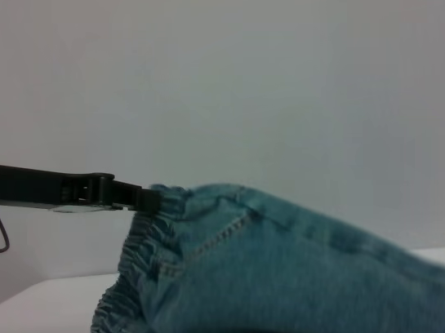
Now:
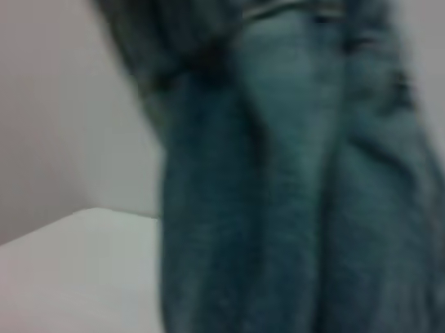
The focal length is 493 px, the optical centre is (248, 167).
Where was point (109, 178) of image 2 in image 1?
[65, 241]
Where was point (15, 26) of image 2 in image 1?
out of view
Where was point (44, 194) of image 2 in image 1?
[6, 272]
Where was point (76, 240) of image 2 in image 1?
[41, 299]
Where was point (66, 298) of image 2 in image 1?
out of view
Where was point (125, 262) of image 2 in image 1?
[87, 302]
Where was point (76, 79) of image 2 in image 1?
[30, 161]
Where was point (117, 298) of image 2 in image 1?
[85, 324]
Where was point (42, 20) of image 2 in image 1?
out of view
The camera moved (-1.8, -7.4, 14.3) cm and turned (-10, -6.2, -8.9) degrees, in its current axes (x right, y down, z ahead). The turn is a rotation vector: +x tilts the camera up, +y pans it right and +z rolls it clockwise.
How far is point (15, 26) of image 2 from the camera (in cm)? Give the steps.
Same point in image 1: out of view, so can't triangulate
Depth ≈ 58.8 cm
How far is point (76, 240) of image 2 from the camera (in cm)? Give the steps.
Same point in image 1: (41, 299)
Lens distortion: small
With the camera's turn undone = (41, 299) rotated by (10, 6.2, 8.9) degrees = (95, 180)
Disparity in y = 180 − 240 = -60 px
Pixels from centre = 180 − 167 = 13 px
Depth = (focal length × move down − pixels from centre × move ahead) / disparity = (493 × (-7.4) − 13 × 14.3) / (-60) = (-3648.2 − 185.9) / (-60) = -3834.1 / (-60) = 63.9 cm
